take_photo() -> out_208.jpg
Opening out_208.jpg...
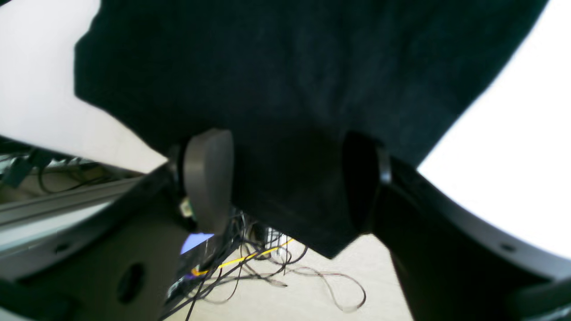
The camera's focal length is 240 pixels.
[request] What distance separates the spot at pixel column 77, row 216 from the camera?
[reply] 0.216 m
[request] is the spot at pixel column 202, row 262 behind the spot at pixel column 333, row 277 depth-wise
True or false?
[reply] false
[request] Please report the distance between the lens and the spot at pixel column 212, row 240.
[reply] 0.803 m
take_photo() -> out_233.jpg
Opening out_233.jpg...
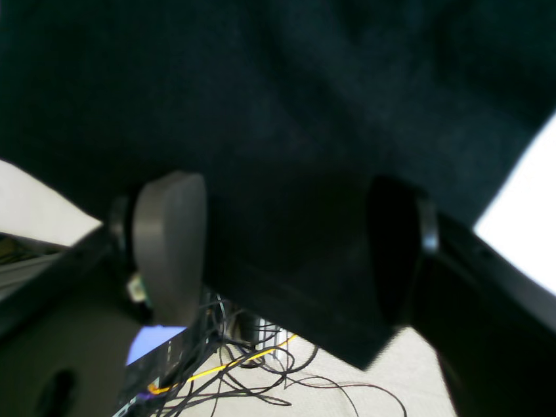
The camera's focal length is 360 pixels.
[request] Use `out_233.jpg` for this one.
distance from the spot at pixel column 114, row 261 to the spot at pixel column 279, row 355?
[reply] 0.913 m
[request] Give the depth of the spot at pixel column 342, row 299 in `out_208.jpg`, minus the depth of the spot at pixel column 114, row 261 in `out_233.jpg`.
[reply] 0.804 m
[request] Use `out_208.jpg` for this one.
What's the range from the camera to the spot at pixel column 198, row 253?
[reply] 0.742 m
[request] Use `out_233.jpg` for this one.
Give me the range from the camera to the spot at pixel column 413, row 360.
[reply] 0.821 m
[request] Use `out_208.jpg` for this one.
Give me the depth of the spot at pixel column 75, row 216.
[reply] 0.214 m
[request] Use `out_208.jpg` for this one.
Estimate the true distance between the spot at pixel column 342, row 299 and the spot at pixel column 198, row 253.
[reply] 0.542 m
